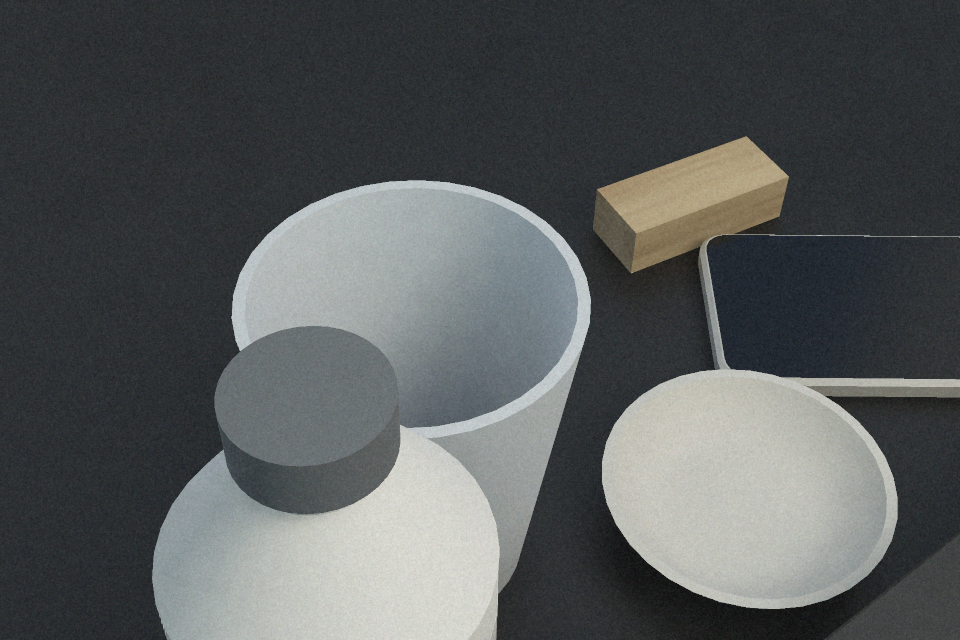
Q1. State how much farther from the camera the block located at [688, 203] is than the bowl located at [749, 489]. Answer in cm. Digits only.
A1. 6.4

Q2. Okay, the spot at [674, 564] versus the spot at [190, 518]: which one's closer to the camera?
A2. spot at [190, 518]

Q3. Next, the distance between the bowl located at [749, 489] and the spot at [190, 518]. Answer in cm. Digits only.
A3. 19.9

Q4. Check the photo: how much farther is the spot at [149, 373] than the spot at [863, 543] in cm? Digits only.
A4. 5.6

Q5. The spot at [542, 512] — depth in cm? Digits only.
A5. 38.3

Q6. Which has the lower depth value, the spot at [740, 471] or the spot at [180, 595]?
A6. spot at [180, 595]

